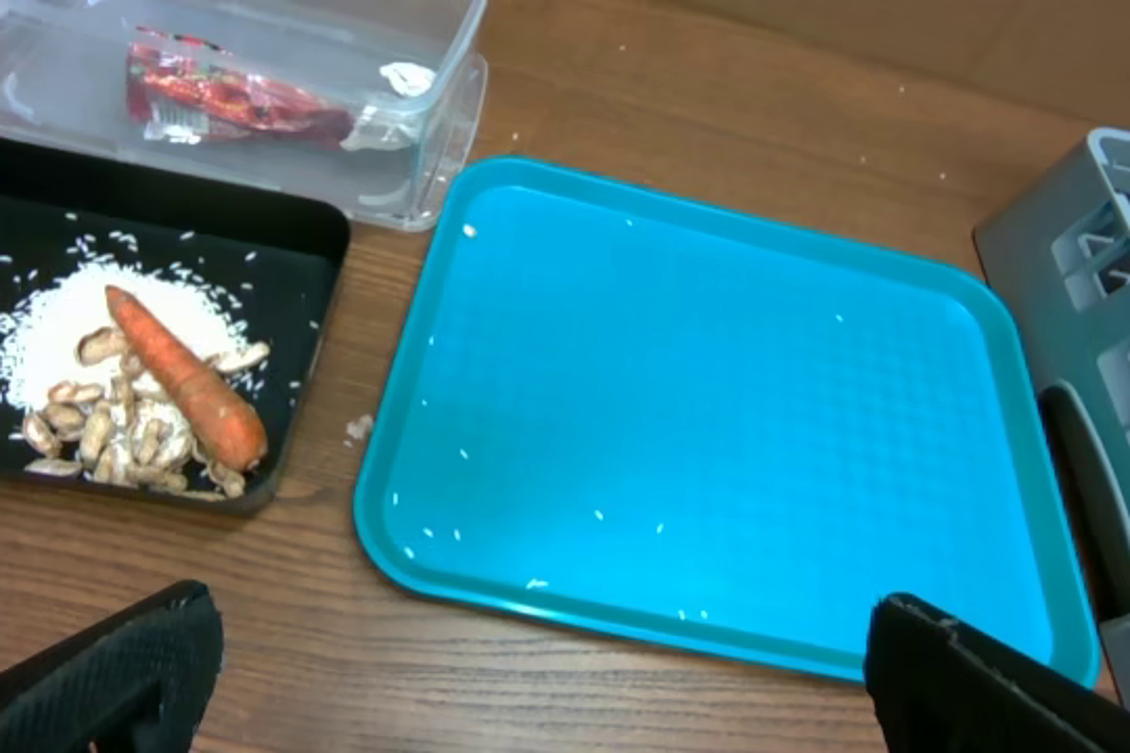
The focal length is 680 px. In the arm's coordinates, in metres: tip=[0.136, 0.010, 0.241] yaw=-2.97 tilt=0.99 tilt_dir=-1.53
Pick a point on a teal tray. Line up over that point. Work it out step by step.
Teal tray: at (712, 398)
Going straight down, the gripper lands at: (434, 723)
Gap right in the picture ≈ 0.155 m
Gap up in the picture ≈ 0.183 m
Picture right, in the arm's axes = (cos(yaw), sin(yaw)) = (cos(-2.97), sin(-2.97)) = (-0.985, -0.171)
Picture up, in the arm's axes = (-sin(yaw), cos(yaw)) = (0.171, -0.985)
Move = gap right × picture right + gap up × picture up = 0.155 × (-0.985, -0.171) + 0.183 × (0.171, -0.985) = (-0.121, -0.207) m
New position = tip + move = (0.136, 0.010) + (-0.121, -0.207) = (0.015, -0.197) m
Length of the move = √((-0.121)² + (-0.207)²) = 0.240 m
Lined up to begin with (within 0.02 m)? 0.240 ≥ 0.02, so no
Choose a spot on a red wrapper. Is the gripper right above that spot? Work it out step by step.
Red wrapper: at (220, 95)
Going straight down, the gripper lands at: (434, 723)
Gap right in the picture ≈ -0.165 m
Gap up in the picture ≈ 0.345 m
Picture right, in the arm's axes = (cos(yaw), sin(yaw)) = (cos(-2.97), sin(-2.97)) = (-0.985, -0.171)
Picture up, in the arm's axes = (-sin(yaw), cos(yaw)) = (0.171, -0.985)
Move = gap right × picture right + gap up × picture up = -0.165 × (-0.985, -0.171) + 0.345 × (0.171, -0.985) = (0.222, -0.312) m
New position = tip + move = (0.136, 0.010) + (0.222, -0.312) = (0.358, -0.302) m
Length of the move = √(0.222² + (-0.312)²) = 0.383 m
Lined up (within 0.02 m)? 0.383 ≥ 0.02, so no
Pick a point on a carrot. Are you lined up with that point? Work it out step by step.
Carrot: at (191, 388)
Going straight down, the gripper lands at: (434, 723)
Gap right in the picture ≈ -0.132 m
Gap up in the picture ≈ 0.144 m
Picture right, in the arm's axes = (cos(yaw), sin(yaw)) = (cos(-2.97), sin(-2.97)) = (-0.985, -0.171)
Picture up, in the arm's axes = (-sin(yaw), cos(yaw)) = (0.171, -0.985)
Move = gap right × picture right + gap up × picture up = -0.132 × (-0.985, -0.171) + 0.144 × (0.171, -0.985) = (0.155, -0.119) m
New position = tip + move = (0.136, 0.010) + (0.155, -0.119) = (0.291, -0.109) m
Length of the move = √(0.155² + (-0.119)²) = 0.195 m
Lined up (within 0.02 m)? 0.195 ≥ 0.02, so no
